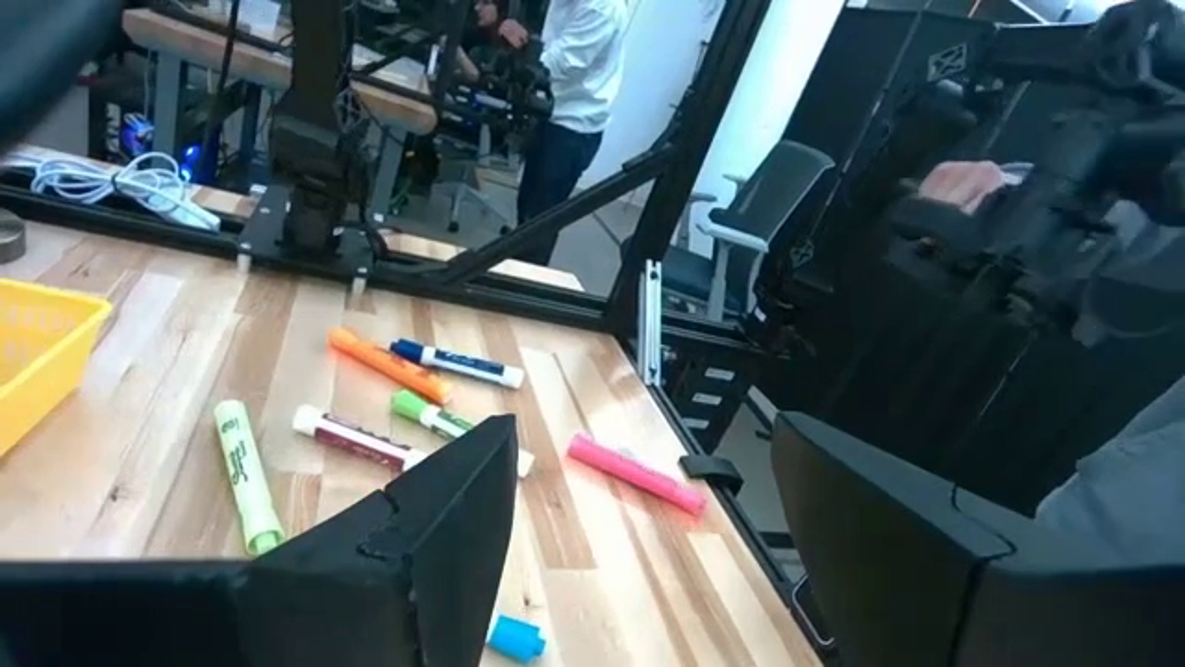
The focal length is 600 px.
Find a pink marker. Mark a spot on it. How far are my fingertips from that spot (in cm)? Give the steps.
Where the fingertips would meet: pixel (652, 444), depth ≈ 11.0 cm
Pink marker: pixel (606, 460), depth ≈ 49.5 cm
Forward = object depth - fingertip depth = 49.5 - 11.0 = 38.5 cm
Right of the fingertips ≈ -0.2 cm
Down from the fingertips ≈ 8.1 cm
Total distance = √(forward² + right² + down²) = √(38.5² + (-0.2)² + 8.1²) = 39.3 cm
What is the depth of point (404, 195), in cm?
346.6
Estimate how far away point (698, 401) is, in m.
0.84
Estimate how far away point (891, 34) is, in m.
2.52
